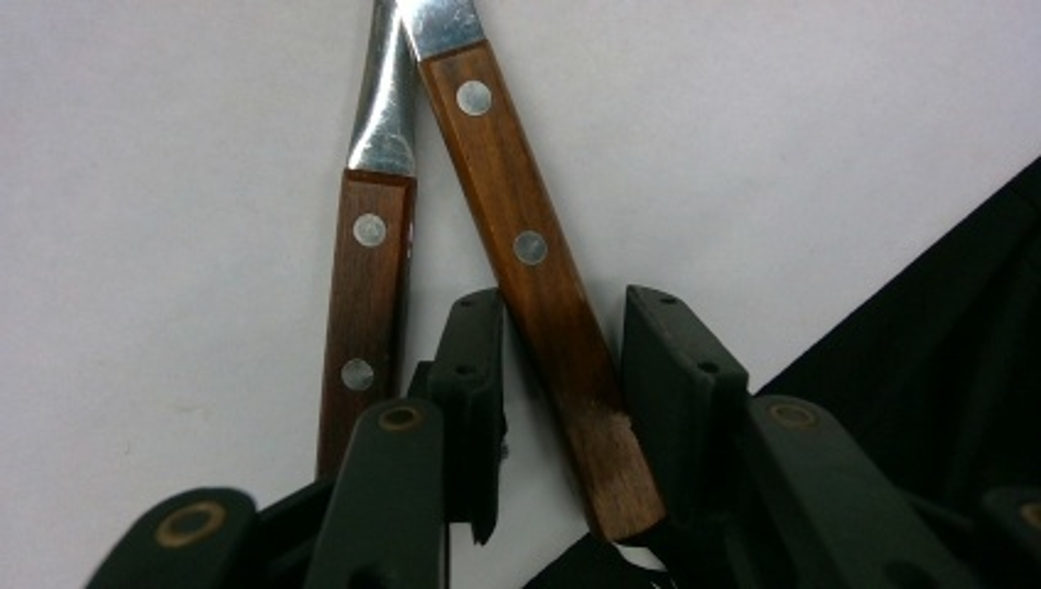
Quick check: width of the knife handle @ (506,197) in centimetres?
1.3 centimeters.
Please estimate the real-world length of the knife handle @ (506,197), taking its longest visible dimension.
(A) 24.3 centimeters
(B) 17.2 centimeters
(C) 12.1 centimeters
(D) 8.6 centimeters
D
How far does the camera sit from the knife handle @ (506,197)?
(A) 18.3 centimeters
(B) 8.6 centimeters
B
